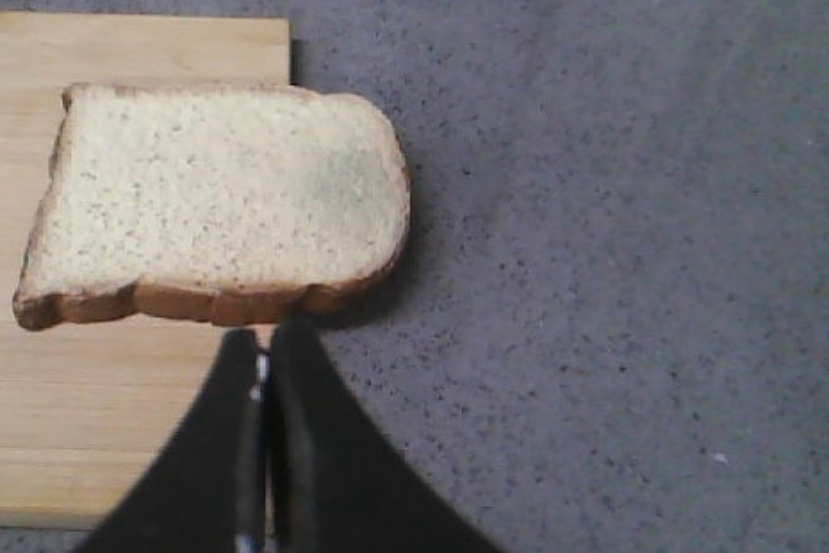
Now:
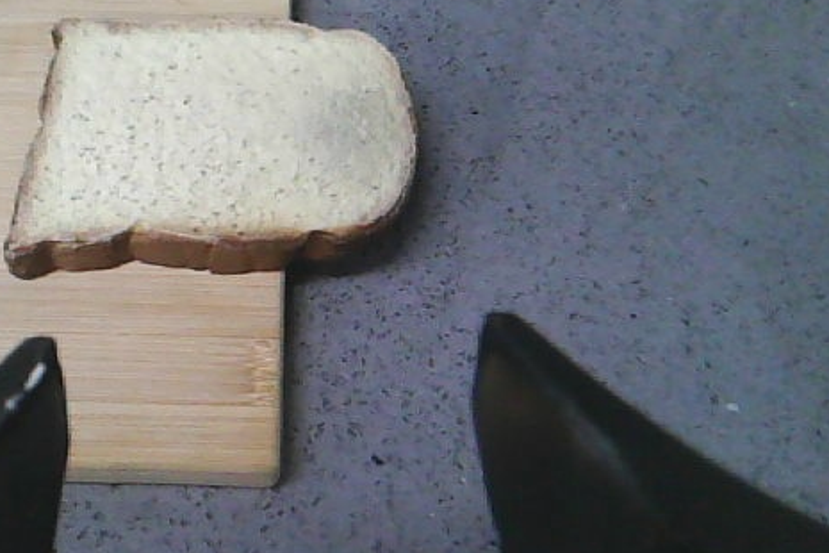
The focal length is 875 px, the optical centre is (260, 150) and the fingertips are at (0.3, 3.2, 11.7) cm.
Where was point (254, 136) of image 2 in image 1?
[254, 194]
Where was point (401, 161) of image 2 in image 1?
[396, 218]
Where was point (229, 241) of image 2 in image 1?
[230, 294]
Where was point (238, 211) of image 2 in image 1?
[238, 265]
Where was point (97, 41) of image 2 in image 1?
[105, 104]
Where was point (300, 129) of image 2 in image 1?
[298, 187]
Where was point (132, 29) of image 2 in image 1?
[139, 92]
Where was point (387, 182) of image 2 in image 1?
[382, 238]
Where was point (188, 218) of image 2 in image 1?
[190, 272]
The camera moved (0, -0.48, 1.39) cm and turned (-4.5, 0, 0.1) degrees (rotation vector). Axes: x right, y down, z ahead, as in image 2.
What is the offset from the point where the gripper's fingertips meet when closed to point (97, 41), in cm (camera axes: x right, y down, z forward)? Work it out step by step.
Match in image 1: (105, 104)
Lens distortion: small
Without the rotation = (105, 104) rotated by (4.5, 0, -0.1) degrees = (104, 35)
Parallax in x = 104 - 97 = 7 px, too small to triangulate
Depth by eye ≈ 34.3 cm
Right of the camera = (x - centre x) × depth / focal length = (97 - 260) × 34.3 / 875 = -6.4 cm
Down from the camera = (y - centre y) × depth / focal length = (41 - 150) × 34.3 / 875 = -4.3 cm
From the fingertips = (right, down, depth) - fingertips = (-6.4, -4.3, 34.3) - (0.3, 3.2, 11.7) = (-6.7, -7.5, 22.6) cm
Is that point where the fingertips would close? no
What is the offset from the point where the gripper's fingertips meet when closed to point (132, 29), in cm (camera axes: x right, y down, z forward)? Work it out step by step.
Match in image 1: (139, 92)
Lens distortion: small
Without the rotation = (139, 92) rotated by (4.5, 0, -0.1) degrees = (138, 23)
Parallax in x = 138 - 132 = 6 px, too small to triangulate
Depth by eye ≈ 34.7 cm
Right of the camera = (x - centre x) × depth / focal length = (132 - 260) × 34.7 / 875 = -5.1 cm
Down from the camera = (y - centre y) × depth / focal length = (29 - 150) × 34.7 / 875 = -4.8 cm
From the fingertips = (right, down, depth) - fingertips = (-5.1, -4.8, 34.7) - (0.3, 3.2, 11.7) = (-5.4, -8.0, 23.0) cm
Is that point where the fingertips would close? no
